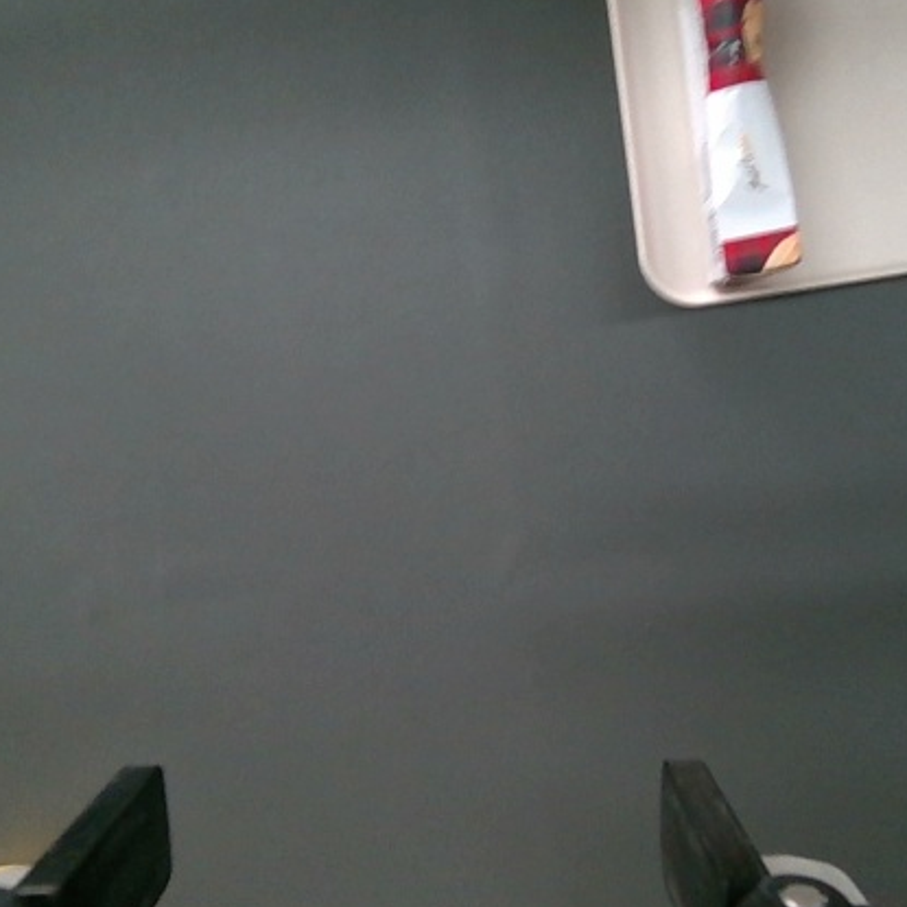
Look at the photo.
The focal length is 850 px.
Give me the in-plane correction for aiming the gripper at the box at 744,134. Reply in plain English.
16.8 cm to the right and 20.0 cm up in the gripper's frame.
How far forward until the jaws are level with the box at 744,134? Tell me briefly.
About 34.6 cm along the axis.
